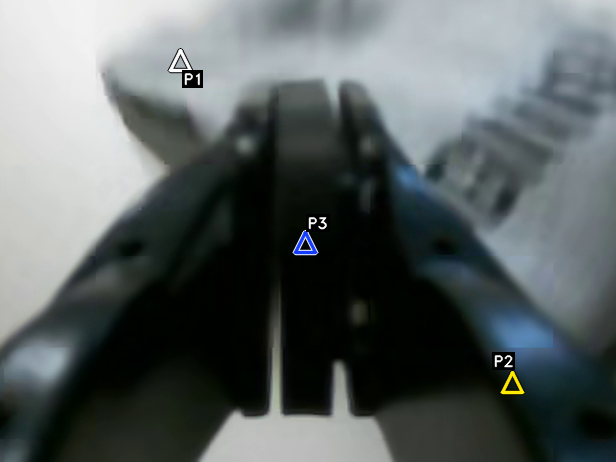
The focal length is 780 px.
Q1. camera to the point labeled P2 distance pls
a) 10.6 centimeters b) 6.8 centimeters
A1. b

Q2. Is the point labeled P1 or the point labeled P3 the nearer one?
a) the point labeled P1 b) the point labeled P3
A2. b

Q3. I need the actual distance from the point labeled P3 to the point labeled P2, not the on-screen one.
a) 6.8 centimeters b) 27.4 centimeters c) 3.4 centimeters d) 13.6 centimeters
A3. c

